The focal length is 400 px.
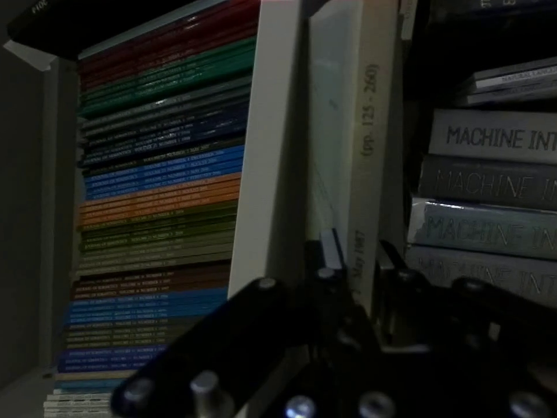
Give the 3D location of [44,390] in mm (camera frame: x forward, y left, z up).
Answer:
(573, 341, -264)

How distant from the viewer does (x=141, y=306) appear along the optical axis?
42.6 centimetres

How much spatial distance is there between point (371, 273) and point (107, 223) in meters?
0.37

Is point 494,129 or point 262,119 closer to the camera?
point 262,119

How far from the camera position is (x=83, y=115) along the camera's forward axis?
1.361ft

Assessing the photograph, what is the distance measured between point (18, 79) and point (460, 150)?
0.56 meters

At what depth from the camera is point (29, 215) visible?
57.9 cm

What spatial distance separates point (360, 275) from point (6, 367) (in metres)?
0.64

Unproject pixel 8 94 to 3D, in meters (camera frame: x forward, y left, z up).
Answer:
(0.528, 0.363, 0.154)

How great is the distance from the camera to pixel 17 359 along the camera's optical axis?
1.914 feet

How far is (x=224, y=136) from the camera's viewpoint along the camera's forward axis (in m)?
0.39

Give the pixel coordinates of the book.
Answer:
(355, 145)

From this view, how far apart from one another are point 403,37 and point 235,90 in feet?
0.54

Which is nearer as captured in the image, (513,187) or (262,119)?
(262,119)

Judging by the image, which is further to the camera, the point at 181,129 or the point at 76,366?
the point at 76,366

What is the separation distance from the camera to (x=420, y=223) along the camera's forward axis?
0.36 m

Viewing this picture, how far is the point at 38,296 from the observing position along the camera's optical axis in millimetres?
610

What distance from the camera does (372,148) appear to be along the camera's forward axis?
0.423 feet
